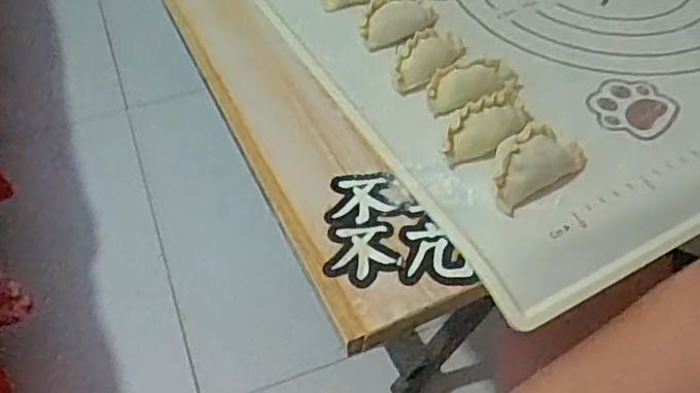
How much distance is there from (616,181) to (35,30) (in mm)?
1428

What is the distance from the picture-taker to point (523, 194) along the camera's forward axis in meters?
0.340

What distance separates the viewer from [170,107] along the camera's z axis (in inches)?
49.27

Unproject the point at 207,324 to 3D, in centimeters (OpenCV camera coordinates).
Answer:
(-19.1, 17.2, 88.1)

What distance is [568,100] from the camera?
15.57 inches

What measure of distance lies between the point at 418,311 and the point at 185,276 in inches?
26.60

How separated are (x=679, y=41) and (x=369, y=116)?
21.5cm

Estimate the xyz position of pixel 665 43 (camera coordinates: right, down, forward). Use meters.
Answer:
(0.206, -0.100, 0.428)

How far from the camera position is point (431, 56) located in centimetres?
40.6

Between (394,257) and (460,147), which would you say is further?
(460,147)

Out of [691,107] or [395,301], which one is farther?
[691,107]

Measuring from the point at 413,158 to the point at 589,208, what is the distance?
0.316ft

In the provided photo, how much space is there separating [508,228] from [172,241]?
72.6 centimetres

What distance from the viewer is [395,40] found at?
43.2 cm

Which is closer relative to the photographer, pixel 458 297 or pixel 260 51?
pixel 458 297

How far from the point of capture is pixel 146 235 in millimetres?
1060

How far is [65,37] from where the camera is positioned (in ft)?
4.678

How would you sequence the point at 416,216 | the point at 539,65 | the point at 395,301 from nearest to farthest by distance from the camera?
the point at 395,301
the point at 416,216
the point at 539,65

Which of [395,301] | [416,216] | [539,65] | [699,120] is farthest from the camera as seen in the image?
[539,65]

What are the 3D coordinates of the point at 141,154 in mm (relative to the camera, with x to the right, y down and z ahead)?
(-380, -76, 1198)

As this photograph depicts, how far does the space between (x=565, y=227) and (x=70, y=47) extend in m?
1.352

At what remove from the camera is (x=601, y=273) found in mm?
324

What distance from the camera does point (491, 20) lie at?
0.449 m
